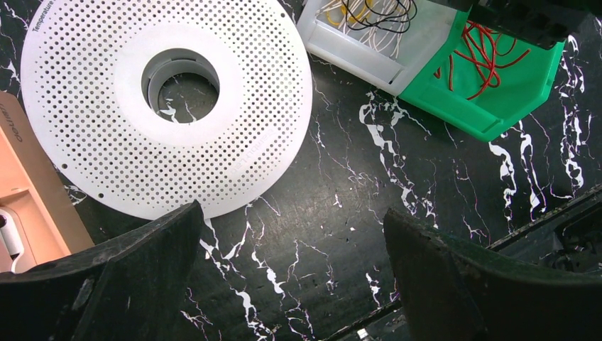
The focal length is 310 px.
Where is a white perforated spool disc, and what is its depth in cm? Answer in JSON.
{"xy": [233, 142], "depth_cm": 23.5}
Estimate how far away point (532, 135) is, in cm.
38.4
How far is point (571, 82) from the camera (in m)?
0.40
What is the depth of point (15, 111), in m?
0.24
